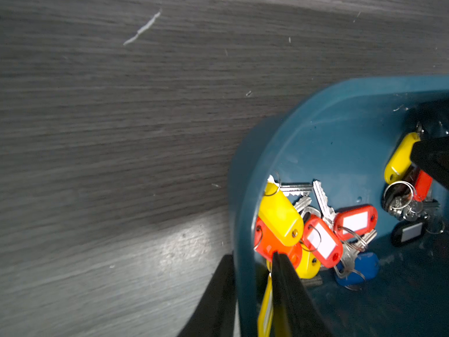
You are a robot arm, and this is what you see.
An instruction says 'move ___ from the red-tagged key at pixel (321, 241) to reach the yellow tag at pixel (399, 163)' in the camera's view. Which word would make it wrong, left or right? left
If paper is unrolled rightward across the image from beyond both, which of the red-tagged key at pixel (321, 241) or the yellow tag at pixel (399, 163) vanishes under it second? the yellow tag
